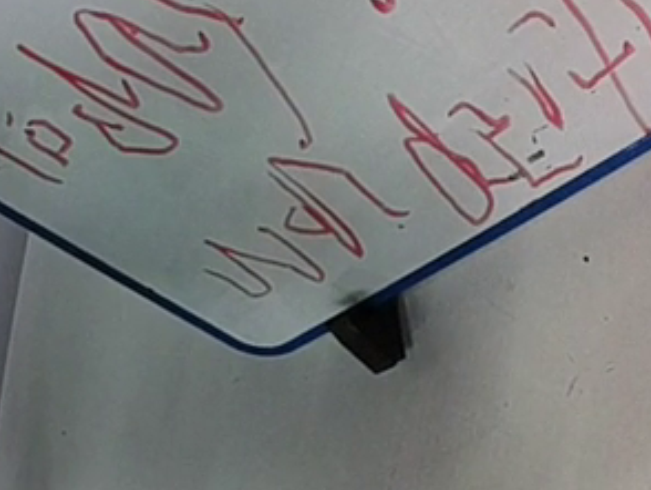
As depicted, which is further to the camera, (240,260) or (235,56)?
(240,260)

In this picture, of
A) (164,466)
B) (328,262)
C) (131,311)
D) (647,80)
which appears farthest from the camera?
(131,311)

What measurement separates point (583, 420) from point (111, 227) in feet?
0.629

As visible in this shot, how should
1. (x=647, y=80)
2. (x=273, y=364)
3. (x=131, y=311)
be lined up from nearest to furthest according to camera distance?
1. (x=647, y=80)
2. (x=273, y=364)
3. (x=131, y=311)

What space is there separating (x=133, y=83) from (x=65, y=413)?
0.381m

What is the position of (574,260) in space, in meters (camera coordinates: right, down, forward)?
(0.091, 0.005, 0.268)

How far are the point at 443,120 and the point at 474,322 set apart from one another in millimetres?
93

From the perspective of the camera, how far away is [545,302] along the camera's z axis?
27.4 centimetres

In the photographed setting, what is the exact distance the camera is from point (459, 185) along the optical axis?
257 millimetres

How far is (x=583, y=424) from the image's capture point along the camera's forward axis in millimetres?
252

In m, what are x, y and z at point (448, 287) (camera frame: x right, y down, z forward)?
(0.050, 0.017, 0.309)

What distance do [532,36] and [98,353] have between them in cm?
40.3

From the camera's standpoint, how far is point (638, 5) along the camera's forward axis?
19.7 cm

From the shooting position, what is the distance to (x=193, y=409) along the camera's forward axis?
42.1 cm

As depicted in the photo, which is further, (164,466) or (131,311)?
(131,311)

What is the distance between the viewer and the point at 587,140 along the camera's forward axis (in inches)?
9.26

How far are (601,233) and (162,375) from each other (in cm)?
28.7

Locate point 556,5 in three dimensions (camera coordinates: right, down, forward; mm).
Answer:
(66, -67, 201)

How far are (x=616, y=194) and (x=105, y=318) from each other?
1.230 ft

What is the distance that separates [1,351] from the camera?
2.221 feet

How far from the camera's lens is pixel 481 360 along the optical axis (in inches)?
11.39

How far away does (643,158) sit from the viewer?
25.4cm

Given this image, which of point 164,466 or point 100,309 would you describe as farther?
point 100,309
